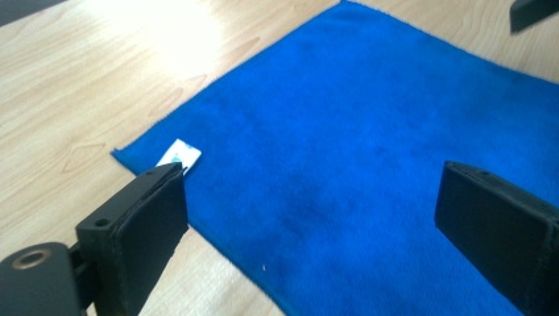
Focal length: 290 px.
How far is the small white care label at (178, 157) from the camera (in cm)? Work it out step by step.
Physical span ≈ 2.1 cm
Edge pixels: (167, 150), (192, 166)
Span in the image = √((192 - 167)² + (166 - 150)²) = 30 px
Distance from the camera = focal length · physical span / span in the image = 290 · 2.1 / 30 = 20.3 cm
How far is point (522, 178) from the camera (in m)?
0.210
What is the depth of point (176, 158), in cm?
19.5
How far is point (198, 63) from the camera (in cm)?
25.8
